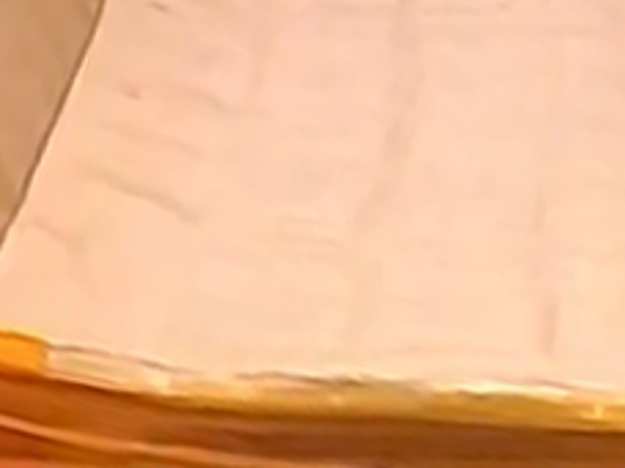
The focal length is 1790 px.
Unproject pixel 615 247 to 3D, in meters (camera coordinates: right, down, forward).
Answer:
(0.090, 0.004, 0.530)

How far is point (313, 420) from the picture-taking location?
0.42 m

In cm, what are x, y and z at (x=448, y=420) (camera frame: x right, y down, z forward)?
(3.1, 4.3, 41.3)

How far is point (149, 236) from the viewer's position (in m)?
0.54

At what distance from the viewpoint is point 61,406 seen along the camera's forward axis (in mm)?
441

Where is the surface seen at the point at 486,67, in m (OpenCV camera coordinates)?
(0.058, -0.056, 0.602)

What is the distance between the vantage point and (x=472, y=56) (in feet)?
1.99

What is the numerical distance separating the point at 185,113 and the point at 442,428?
207 mm

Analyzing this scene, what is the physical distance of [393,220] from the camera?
543 millimetres

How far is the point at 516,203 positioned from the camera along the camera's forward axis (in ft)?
1.79

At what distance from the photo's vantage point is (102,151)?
0.58m

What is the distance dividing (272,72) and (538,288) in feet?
0.47

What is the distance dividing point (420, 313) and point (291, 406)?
98mm

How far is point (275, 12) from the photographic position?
63.1cm

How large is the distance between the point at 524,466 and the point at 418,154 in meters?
0.16

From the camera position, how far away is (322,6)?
2.082 feet
